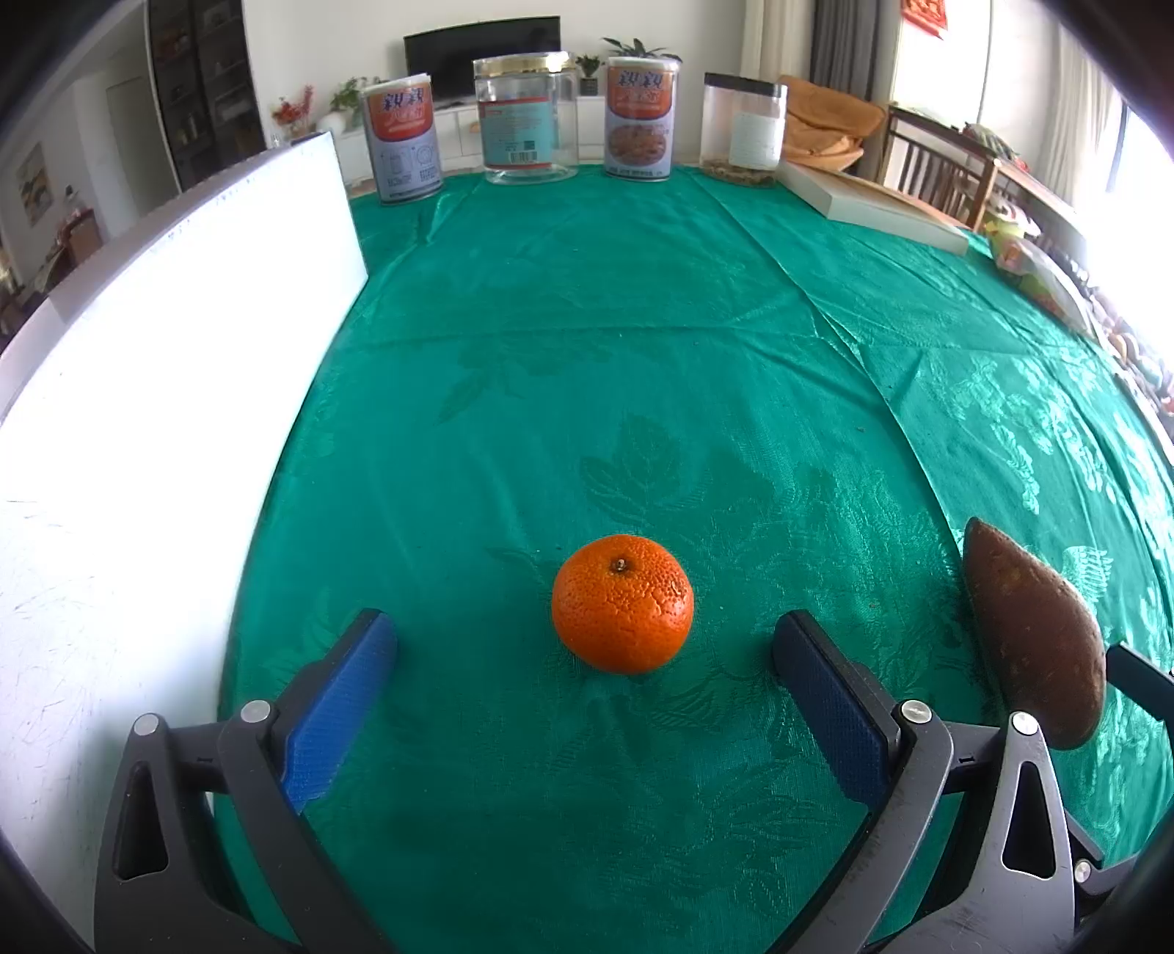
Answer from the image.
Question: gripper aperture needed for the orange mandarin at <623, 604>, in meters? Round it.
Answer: 0.03 meters.

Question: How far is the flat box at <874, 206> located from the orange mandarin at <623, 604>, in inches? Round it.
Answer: 17 inches.

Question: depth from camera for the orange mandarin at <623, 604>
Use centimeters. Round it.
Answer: 9 centimeters.

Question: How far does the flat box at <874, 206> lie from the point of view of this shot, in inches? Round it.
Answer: 12 inches.

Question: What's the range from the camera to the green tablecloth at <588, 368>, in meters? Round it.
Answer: 0.18 meters.

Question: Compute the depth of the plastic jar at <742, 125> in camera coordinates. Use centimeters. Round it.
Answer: 31 centimeters.

